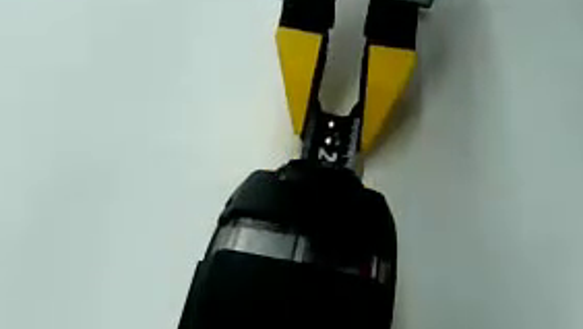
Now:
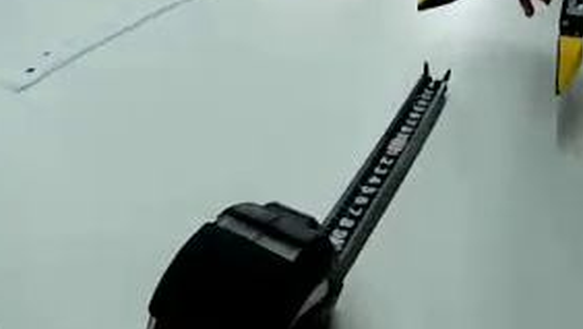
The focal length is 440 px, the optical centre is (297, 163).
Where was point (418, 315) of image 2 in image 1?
[430, 229]
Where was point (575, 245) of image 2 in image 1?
[553, 116]
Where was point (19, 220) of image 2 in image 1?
out of view
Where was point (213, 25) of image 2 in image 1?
out of view
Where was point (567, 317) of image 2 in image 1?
[569, 195]
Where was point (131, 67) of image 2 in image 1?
[7, 17]
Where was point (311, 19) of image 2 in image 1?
out of view
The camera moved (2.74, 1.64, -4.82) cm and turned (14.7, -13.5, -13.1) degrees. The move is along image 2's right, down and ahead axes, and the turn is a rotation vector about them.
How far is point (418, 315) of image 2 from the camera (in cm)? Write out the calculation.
Same point in image 1: (430, 229)
Lens distortion: too large to triangulate
Depth ~ 20.8 cm
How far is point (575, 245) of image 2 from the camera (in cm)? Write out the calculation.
Same point in image 1: (553, 116)
Lens distortion: too large to triangulate
Depth ~ 24.0 cm
